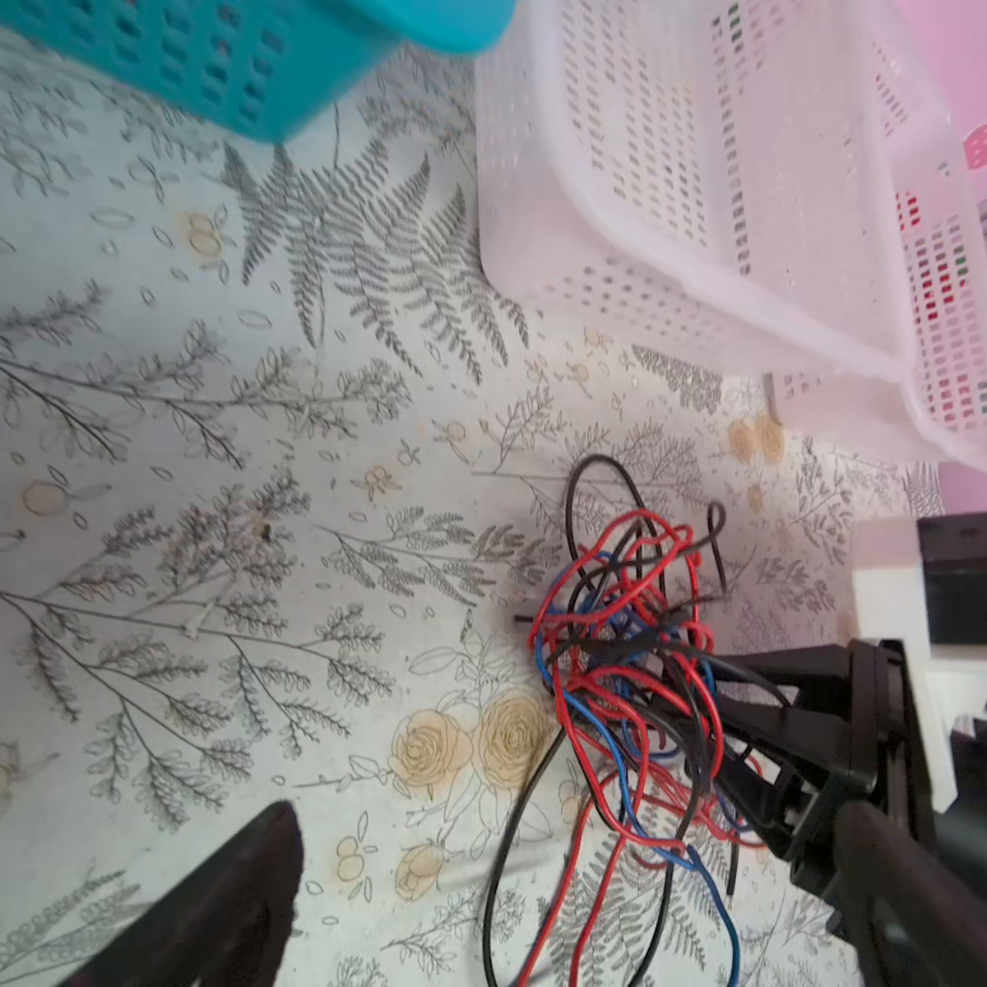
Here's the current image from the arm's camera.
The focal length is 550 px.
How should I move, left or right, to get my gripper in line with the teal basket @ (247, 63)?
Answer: Left.
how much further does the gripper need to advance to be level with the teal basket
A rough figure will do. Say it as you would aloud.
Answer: Fourteen centimetres.
